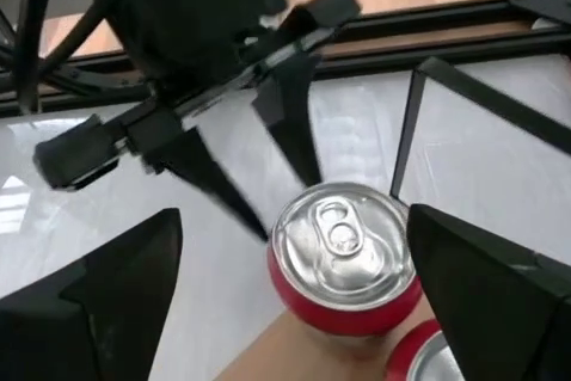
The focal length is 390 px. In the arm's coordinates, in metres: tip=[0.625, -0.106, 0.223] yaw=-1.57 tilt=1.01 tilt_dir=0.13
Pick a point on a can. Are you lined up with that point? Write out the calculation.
Can: pixel (342, 268)
Spot straight below the gripper: (309, 286)
Gap right in the image ≈ 0.012 m
Gap up in the image ≈ 0.005 m
Image right, in the arm's axes = (cos(yaw), sin(yaw)) = (cos(-1.57), sin(-1.57)) = (0.001, -1.000)
Image up, in the arm's axes = (-sin(yaw), cos(yaw)) = (1.000, 0.001)
Move = gap right · image right + gap up · image up = 0.012 · (0.001, -1.000) + 0.005 · (1.000, 0.001) = (0.005, -0.012) m
Target = tip + move = (0.625, -0.106) + (0.005, -0.012) = (0.630, -0.118) m
Distance to move = √(0.005² + (-0.012)²) = 0.013 m
Lined up (within 0.02 m)? 0.013 < 0.02, so yes
